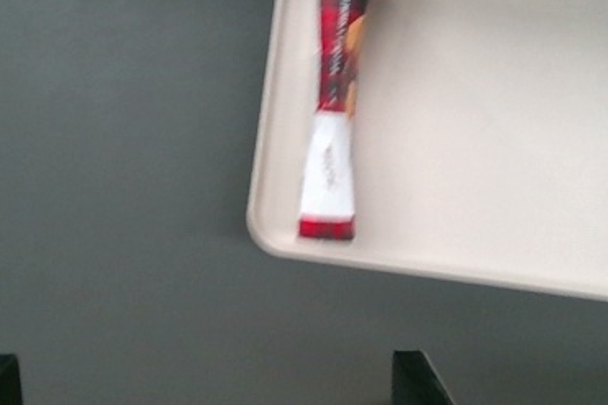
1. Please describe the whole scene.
A pale tray with a rounded corner rests on a plain dark grey surface. A narrow red and white packet lies in it near the left edge, running up out of the frame. Two dark gripper tips show at the bottom of the photo.
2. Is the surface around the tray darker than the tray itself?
Yes, it is darker.
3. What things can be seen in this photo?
A slim red and white packet, a pale tray and a dark grey surface are in view, along with dark gripper tips.
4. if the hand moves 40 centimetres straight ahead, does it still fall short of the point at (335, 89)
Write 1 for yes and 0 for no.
0
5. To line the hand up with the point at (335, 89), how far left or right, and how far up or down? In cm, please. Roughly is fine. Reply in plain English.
In the plane perpendicular to the gripper's axis, the tool must move to align with the point at (335, 89) by 7 centimetres right and 5 centimetres up.
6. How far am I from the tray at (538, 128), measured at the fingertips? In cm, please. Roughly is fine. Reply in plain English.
Distance from the claw tips to the tray at (538, 128) is estimated at 45 centimetres.
